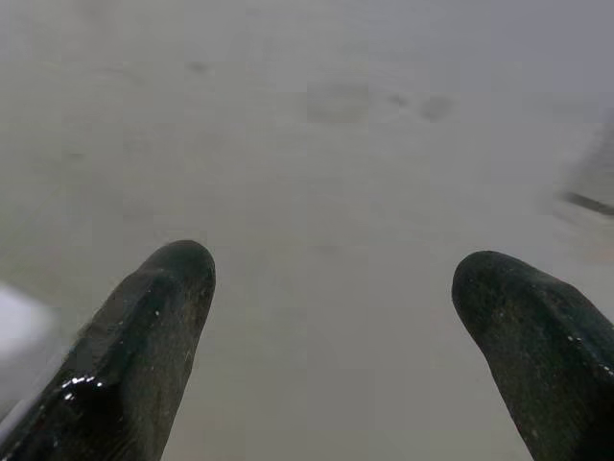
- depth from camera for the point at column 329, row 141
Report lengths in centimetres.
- 40.7 cm.
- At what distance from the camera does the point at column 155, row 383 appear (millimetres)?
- 67 mm.
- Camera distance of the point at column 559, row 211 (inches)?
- 14.1 in.
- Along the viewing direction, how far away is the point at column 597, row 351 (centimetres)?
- 6.1 cm.
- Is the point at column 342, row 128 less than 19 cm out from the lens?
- No.
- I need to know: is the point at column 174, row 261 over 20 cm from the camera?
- No.
